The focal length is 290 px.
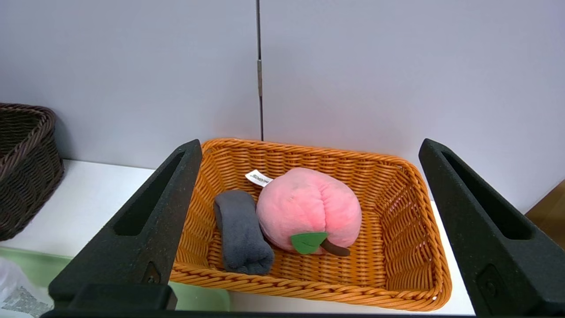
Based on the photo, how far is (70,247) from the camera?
0.37 metres

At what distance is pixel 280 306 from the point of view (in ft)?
1.08

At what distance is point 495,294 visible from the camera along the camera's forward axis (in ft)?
0.25

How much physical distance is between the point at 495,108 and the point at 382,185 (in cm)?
16.0

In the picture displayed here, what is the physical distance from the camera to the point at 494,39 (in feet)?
0.92

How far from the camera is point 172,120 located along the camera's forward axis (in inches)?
15.57

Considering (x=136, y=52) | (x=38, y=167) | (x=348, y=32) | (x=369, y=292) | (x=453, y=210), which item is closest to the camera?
(x=453, y=210)

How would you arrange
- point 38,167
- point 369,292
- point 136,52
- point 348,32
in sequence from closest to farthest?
point 369,292
point 348,32
point 136,52
point 38,167

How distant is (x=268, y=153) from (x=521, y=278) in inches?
13.53

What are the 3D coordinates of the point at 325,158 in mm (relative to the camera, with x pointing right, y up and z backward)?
(56, 5, -392)

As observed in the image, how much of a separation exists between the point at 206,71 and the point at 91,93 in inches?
6.80

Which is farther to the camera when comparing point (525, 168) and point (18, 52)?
point (525, 168)

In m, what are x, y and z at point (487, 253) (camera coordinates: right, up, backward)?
(0.057, -0.025, -0.080)

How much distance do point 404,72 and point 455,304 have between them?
0.28m

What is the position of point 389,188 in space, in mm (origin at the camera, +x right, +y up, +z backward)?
(144, -35, -395)

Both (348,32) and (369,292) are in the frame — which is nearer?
(369,292)

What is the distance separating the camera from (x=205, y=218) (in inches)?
14.64

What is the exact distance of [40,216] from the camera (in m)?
0.41

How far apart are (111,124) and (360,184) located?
1.214 feet

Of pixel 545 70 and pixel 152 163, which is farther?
pixel 152 163

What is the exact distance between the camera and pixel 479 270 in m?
0.08

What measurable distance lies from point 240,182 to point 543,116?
0.39 meters

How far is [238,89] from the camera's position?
348 mm
